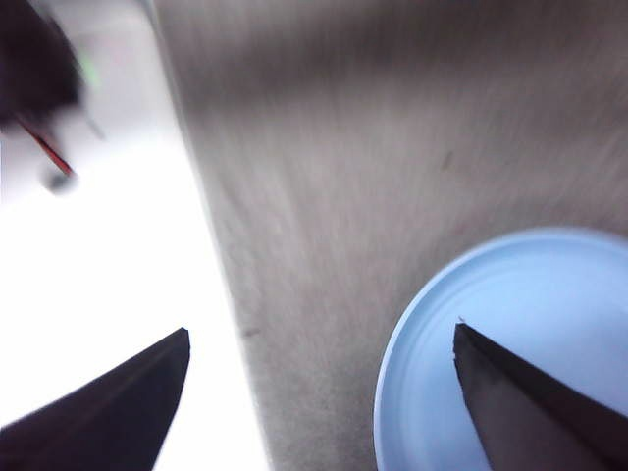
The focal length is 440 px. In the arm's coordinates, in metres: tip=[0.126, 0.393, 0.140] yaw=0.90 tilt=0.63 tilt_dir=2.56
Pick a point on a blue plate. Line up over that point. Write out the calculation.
Blue plate: pixel (544, 291)
Spot straight below the gripper: (336, 345)
Offset right in the image ≈ 0.111 m
Offset up in the image ≈ 0.028 m
Image right, in the arm's axes = (cos(yaw), sin(yaw)) = (cos(0.90), sin(0.90)) = (0.622, 0.783)
Image up, in the arm's axes = (-sin(yaw), cos(yaw)) = (-0.783, 0.622)
Move = offset right × image right + offset up × image up = 0.111 × (0.622, 0.783) + 0.028 × (-0.783, 0.622) = (0.047, 0.104) m
New position = tip + move = (0.126, 0.393) + (0.047, 0.104) = (0.173, 0.497) m
Length of the move = √(0.047² + 0.104²) = 0.114 m
Lined up to begin with (within 0.02 m)? 0.114 ≥ 0.02, so no
